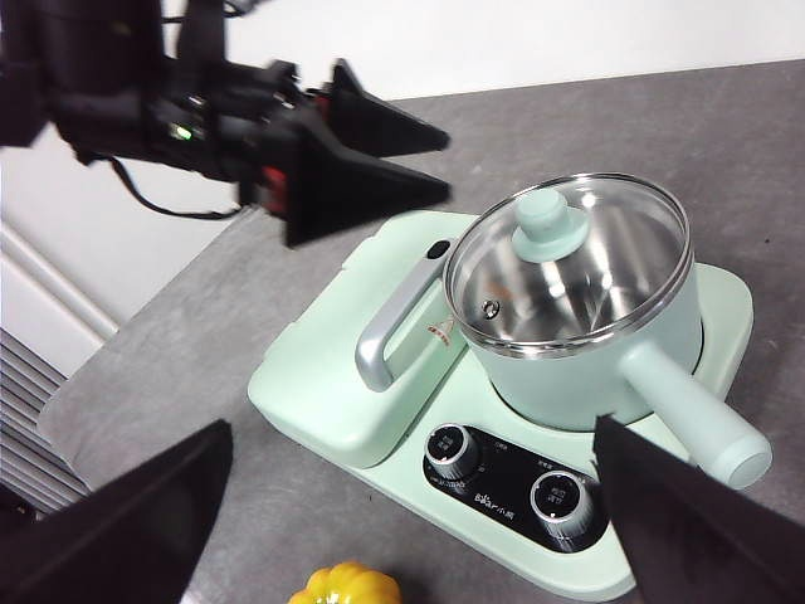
If a crop box centered on the pumpkin were slid until it was centered on the lid, would it slide right or left?

right

Does a band rising from the image's bottom edge touch the pumpkin before it touches the lid?

yes

To guide a person at the camera from the pumpkin to the lid, do I say go left or right?

right

